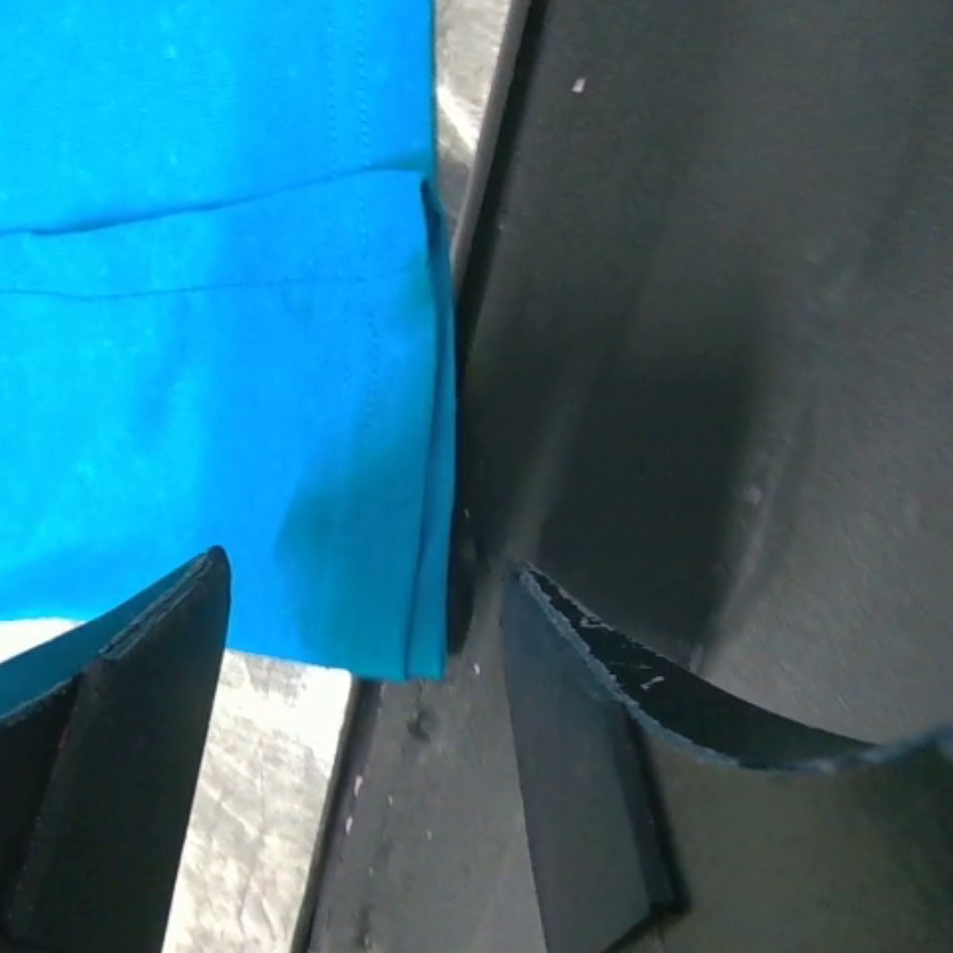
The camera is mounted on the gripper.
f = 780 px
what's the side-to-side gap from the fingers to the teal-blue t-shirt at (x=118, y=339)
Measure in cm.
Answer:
left: 6
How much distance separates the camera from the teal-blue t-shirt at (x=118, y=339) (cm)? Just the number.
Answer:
18
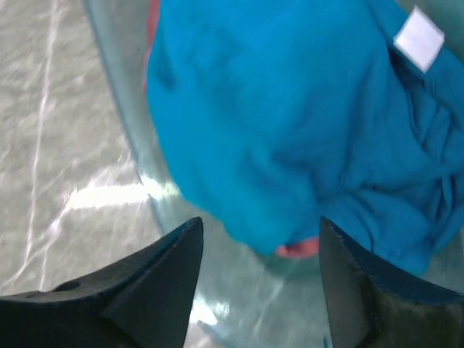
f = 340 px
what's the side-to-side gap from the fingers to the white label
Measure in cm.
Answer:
right: 9
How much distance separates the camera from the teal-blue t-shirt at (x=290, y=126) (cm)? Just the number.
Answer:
18
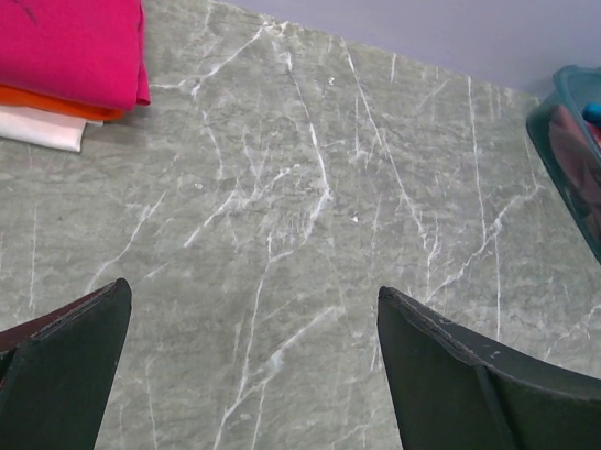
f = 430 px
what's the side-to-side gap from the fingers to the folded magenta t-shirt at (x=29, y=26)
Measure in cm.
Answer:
left: 18
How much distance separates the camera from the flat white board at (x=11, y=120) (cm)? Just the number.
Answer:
36
